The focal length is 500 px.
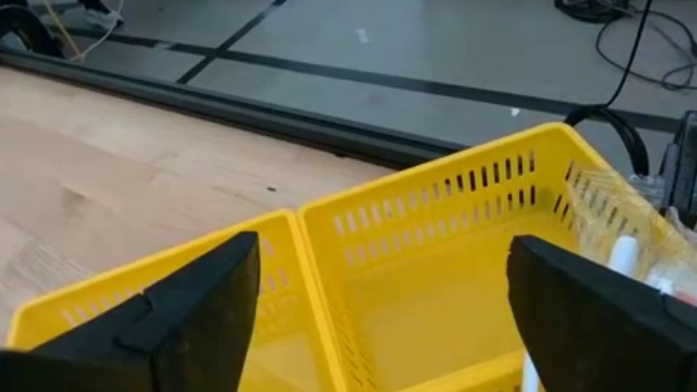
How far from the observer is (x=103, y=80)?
508 millimetres

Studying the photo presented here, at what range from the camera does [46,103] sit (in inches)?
20.91

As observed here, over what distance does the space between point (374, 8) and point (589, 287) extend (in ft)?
8.07

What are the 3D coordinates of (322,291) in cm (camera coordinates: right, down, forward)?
(-1.2, 4.4, 23.3)

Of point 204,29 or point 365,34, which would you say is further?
point 204,29

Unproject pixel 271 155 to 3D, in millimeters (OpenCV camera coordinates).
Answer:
(-61, -33, 393)

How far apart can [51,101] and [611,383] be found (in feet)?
1.98

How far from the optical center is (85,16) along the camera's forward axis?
112.12 inches

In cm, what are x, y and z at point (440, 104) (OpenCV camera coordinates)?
(32.1, -32.2, 173.6)

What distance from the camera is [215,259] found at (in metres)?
0.09

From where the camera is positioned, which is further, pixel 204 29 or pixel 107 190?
pixel 204 29

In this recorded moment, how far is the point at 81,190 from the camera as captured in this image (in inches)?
16.13

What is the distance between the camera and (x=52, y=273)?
13.82 inches

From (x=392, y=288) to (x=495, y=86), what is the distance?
160.8 cm

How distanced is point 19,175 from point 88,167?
0.245ft

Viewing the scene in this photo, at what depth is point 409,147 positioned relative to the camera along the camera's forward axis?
34.8cm

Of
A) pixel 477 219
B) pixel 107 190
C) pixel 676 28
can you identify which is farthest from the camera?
pixel 676 28

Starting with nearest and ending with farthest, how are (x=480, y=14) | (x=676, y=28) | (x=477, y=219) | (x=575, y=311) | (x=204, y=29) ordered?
(x=575, y=311), (x=477, y=219), (x=676, y=28), (x=480, y=14), (x=204, y=29)

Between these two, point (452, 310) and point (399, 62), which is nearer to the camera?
point (452, 310)

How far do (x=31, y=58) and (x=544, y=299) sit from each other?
68.6cm

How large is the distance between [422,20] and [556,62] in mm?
656

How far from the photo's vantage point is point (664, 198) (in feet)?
0.82

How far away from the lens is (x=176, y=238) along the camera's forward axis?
35.1 cm
